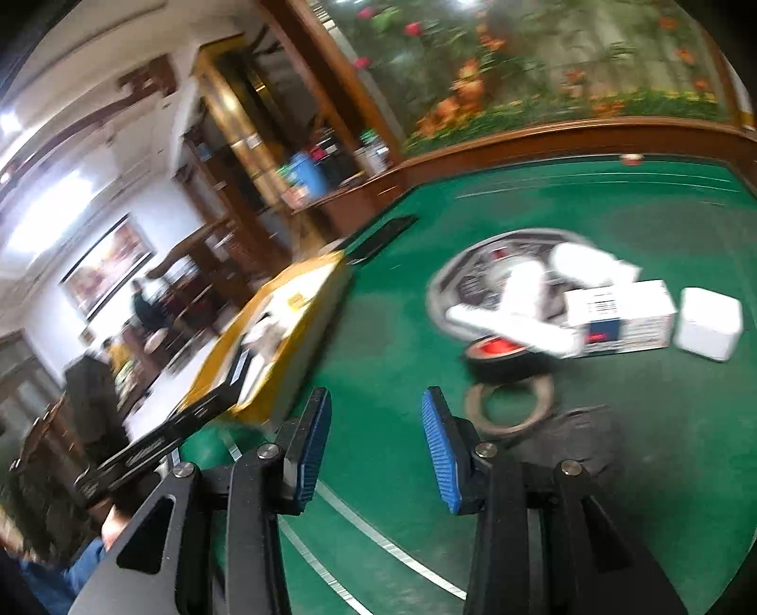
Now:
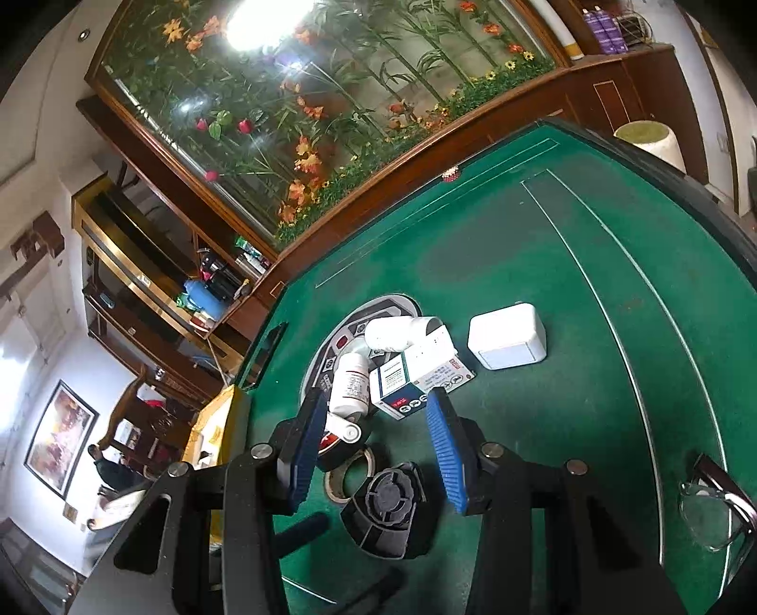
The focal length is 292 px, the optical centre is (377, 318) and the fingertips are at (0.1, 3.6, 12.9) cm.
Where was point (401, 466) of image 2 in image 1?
[602, 409]
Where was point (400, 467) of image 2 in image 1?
[599, 409]
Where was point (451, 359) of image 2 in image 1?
[670, 314]
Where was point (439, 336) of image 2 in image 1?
[655, 288]
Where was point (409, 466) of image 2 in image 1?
[610, 411]
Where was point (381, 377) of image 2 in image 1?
[589, 300]
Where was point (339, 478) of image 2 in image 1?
[480, 400]
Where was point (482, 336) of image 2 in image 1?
[698, 308]
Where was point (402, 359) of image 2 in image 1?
[613, 292]
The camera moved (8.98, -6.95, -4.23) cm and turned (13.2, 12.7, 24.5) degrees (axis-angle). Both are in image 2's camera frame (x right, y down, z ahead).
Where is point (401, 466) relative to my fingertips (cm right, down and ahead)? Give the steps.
Match in image 1: (602, 409)
Lens distortion: too large to triangulate
Depth ≈ 17.3 cm
Right of the camera ≈ 1.6 cm
Down from the camera ≈ 9.7 cm
From the fingertips = (right, down, depth) - fingertips = (1.6, 9.7, 17.3) - (0.1, 3.6, 12.9) = (1.5, 6.1, 4.4) cm
Between the fingers? no
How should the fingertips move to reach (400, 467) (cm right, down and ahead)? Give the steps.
Match in image 1: (599, 409)
Lens distortion: too large to triangulate
Depth ≈ 17.3 cm
Right of the camera ≈ 1.5 cm
Down from the camera ≈ 9.8 cm
From the fingertips = (right, down, depth) - fingertips = (1.5, 9.8, 17.3) - (0.1, 3.6, 12.9) = (1.4, 6.2, 4.4) cm
Between the fingers? no
